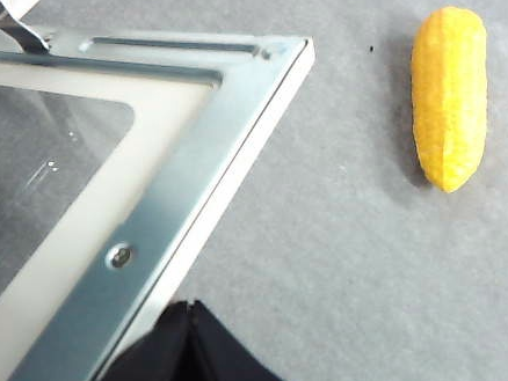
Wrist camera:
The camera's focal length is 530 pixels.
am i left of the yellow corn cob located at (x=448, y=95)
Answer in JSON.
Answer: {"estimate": true}
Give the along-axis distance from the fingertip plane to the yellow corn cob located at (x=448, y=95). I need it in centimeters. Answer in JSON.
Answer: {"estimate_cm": 22.7}
